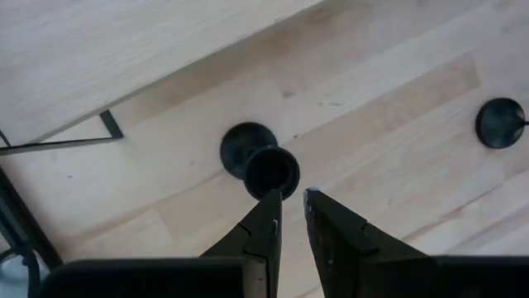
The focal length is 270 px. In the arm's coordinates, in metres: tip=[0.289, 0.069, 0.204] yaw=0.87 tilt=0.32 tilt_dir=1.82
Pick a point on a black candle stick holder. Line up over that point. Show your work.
Black candle stick holder: pixel (500, 119)
Where the gripper would land: (270, 178)
Error right in the image: about 0.339 m
Error up in the image: about 0.037 m
Image right, in the arm's axes = (cos(yaw), sin(yaw)) = (cos(0.87), sin(0.87)) = (0.645, 0.764)
Image up, in the arm's axes = (-sin(yaw), cos(yaw)) = (-0.764, 0.645)
Move = error right * image right + error up * image up = 0.339 * (0.645, 0.764) + 0.037 * (-0.764, 0.645) = (0.190, 0.283) m
Target = tip + move = (0.289, 0.069) + (0.190, 0.283) = (0.479, 0.352) m
Distance to move = sqrt(0.190^2 + 0.283^2) = 0.341 m
Lined up before moving (within 0.02 m)? 0.341 >= 0.02, so no
